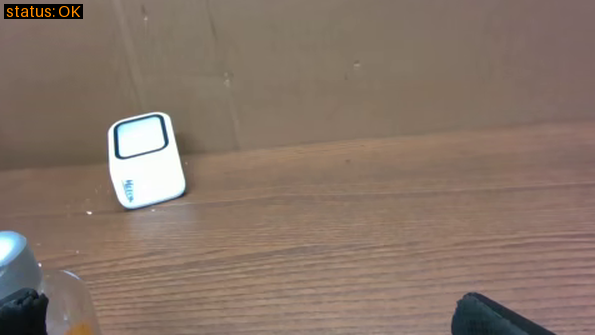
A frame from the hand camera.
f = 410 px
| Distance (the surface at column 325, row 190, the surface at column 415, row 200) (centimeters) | 10.6 |
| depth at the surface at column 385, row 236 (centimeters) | 41.4 |
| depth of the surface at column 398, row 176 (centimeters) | 51.7 |
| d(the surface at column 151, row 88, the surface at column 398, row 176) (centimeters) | 39.5 |
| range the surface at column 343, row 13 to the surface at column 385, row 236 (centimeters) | 31.3 |
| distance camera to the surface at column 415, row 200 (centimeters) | 46.6 |
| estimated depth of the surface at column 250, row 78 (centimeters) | 60.5 |
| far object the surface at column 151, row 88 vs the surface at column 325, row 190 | surface at column 151, row 88 |
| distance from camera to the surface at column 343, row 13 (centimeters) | 55.4 |
